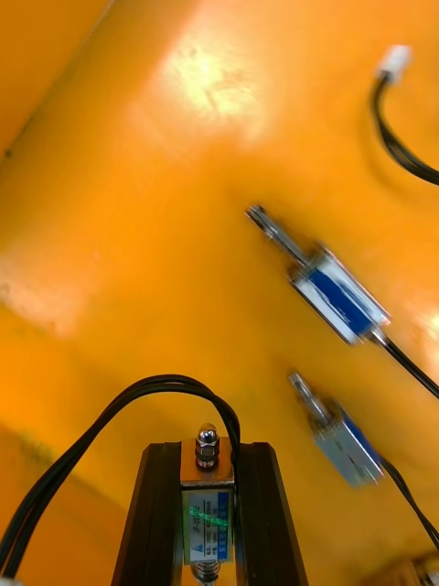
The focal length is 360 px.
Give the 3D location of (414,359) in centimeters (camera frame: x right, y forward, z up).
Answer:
(7.6, 13.2, -2.8)

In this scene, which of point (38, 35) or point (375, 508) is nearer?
point (38, 35)

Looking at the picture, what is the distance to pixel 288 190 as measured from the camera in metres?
0.11

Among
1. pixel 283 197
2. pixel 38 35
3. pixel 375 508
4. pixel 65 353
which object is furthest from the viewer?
pixel 375 508

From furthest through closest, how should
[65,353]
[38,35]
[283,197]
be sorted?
[65,353] > [283,197] > [38,35]

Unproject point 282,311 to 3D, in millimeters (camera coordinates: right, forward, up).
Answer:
(25, 128, -10)

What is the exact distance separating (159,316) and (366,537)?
0.474 feet

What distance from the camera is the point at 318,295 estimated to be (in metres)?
0.11

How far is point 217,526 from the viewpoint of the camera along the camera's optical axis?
3.53 inches

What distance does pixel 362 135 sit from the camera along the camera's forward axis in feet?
0.35

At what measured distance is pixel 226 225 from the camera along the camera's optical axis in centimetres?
11.9

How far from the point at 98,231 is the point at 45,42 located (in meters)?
0.05

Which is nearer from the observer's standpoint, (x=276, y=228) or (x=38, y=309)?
(x=276, y=228)

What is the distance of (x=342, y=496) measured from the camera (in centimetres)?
15.8

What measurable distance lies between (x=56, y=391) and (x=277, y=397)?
8.9cm

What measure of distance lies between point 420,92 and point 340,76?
24 mm

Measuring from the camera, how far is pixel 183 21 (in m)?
0.10

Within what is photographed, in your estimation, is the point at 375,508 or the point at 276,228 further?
the point at 375,508

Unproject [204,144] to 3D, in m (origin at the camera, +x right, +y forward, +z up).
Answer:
(-0.002, 0.110, 0.043)

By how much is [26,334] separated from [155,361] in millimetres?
50

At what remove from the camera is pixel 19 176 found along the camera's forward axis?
0.381 feet

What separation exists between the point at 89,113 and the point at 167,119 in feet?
0.08

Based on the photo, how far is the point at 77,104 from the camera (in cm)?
10.8
